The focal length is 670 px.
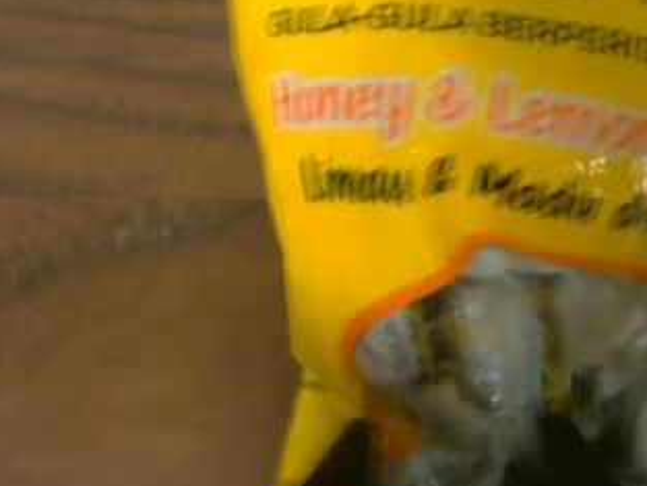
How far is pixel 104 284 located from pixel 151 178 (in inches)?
0.78

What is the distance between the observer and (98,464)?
0.116m

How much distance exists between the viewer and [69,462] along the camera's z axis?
11.7 centimetres

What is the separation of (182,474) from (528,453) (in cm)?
5.8

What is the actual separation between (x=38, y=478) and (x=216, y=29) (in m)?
0.083

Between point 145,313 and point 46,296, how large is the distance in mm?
17

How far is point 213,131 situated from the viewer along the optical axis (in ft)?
0.416

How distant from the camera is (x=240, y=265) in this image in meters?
0.120

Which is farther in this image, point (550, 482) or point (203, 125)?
point (203, 125)

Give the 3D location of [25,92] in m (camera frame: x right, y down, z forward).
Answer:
(-0.053, -0.028, 0.133)

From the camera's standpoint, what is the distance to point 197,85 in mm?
129

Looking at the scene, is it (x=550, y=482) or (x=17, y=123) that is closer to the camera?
(x=550, y=482)

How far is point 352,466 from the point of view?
0.260 ft

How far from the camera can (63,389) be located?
0.119m

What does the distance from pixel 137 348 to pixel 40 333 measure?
1.6 cm

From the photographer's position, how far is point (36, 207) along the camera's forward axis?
128 millimetres

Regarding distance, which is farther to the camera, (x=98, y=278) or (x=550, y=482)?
(x=98, y=278)

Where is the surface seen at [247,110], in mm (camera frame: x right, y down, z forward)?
(-13, -24, 127)

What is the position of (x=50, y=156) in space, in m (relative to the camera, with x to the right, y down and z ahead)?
(-0.047, -0.016, 0.129)

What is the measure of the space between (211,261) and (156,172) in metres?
0.020

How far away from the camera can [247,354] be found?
0.117 meters
